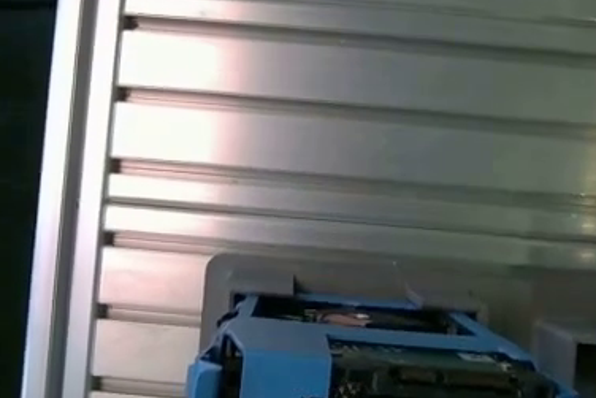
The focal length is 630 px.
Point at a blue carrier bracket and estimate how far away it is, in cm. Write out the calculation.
Pixel: (436, 379)
Endpoints: (196, 359), (565, 386)
Size in pixels = √((565 - 196)² + (386 - 359)²) = 370 px
Physical size ≈ 11.3 cm
Distance from the camera = focal length · physical size / size in pixels = 630 · 11.3 / 370 = 19.2 cm
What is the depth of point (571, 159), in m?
0.342
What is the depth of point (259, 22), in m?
0.345
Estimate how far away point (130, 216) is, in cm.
34.3
